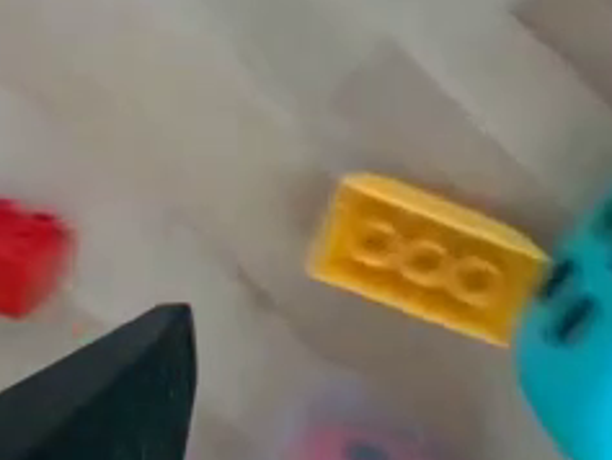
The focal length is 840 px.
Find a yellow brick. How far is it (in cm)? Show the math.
Pixel: (424, 262)
Edge pixels: (327, 216), (529, 297)
Apparent size = sqrt((529 - 327)^2 + (297 - 216)^2) = 218 px
Physical size: about 6.5 cm
Depth = focal length * physical size / apparent size = 840 * 6.5 / 218 = 25.0 cm
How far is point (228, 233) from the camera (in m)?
0.272
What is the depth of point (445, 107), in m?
0.258
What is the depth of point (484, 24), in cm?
25.0
